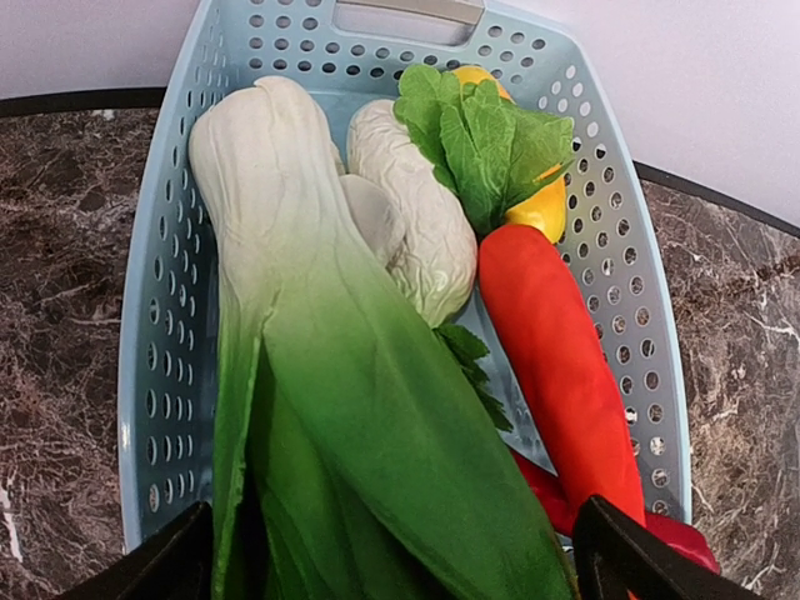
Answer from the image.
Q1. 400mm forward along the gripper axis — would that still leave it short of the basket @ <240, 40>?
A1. No

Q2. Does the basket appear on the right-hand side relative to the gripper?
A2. No

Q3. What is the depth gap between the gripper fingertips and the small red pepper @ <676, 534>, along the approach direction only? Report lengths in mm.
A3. 17mm forward.

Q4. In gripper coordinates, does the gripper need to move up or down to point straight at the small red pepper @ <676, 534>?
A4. Go down.

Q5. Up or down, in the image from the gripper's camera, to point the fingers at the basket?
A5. Head up to aim at the basket.

